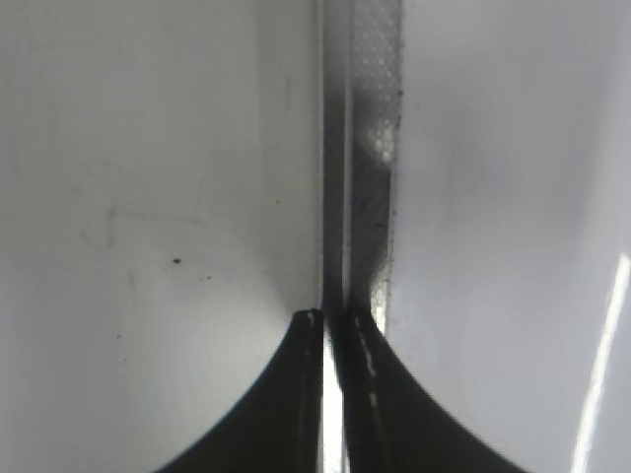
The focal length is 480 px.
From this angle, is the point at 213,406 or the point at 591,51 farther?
the point at 213,406

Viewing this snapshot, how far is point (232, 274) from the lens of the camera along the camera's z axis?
0.107 meters

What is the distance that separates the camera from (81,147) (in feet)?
0.311

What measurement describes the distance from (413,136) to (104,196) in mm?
63

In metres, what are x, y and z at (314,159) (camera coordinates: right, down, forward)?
(0.000, -0.012, 0.098)

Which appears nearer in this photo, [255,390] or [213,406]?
[255,390]

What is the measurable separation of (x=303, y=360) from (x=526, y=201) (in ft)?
0.188

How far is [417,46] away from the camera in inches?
3.59

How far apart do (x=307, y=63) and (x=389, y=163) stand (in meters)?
0.026

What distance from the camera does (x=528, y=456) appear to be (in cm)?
13.3

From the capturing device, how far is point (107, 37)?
90 mm

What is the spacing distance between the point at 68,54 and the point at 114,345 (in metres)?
0.063

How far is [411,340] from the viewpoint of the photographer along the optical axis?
0.116 meters

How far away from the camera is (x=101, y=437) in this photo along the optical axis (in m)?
0.120

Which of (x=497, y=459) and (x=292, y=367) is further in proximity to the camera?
(x=292, y=367)

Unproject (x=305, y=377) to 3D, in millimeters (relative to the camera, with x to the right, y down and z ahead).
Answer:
(-2, 28, 87)

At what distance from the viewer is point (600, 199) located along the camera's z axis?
104 millimetres

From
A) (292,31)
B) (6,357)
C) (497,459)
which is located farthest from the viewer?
(6,357)

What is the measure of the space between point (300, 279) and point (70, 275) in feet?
0.160

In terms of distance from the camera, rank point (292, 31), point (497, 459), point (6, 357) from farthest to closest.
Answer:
1. point (6, 357)
2. point (292, 31)
3. point (497, 459)

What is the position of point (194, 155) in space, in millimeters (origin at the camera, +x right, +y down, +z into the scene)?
(-24, -13, 97)

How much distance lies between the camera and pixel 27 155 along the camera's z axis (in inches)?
3.76
